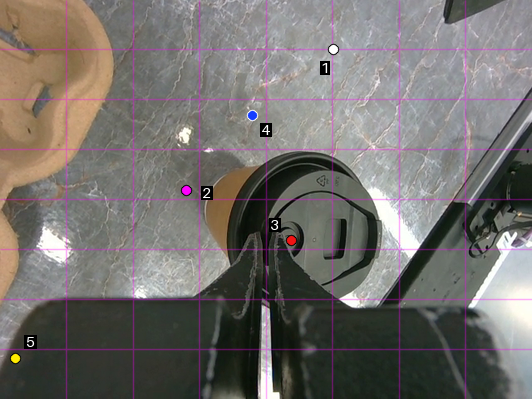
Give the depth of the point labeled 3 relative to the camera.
Maybe 6.2 inches.
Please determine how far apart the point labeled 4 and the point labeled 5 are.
roughly 9.5 inches
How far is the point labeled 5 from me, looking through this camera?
About 1.2 inches from the camera.
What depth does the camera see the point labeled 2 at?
It's about 9.5 inches away.
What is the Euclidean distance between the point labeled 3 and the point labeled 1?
Looks like 8.0 inches.
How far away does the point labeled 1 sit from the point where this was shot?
Approximately 11.2 inches.
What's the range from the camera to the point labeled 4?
I'd estimate 10.1 inches.
